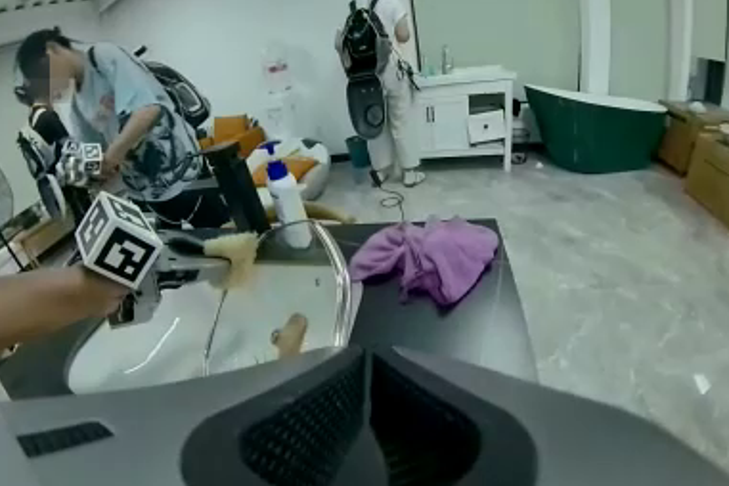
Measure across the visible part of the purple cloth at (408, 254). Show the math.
Real size ~ 17.2 cm
Edges: (360, 245), (488, 271)
Apparent size = sqrt((488 - 360)**2 + (271 - 245)**2) = 131 px
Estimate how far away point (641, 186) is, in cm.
175.5
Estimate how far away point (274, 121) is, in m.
2.708
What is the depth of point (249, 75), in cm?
286.2
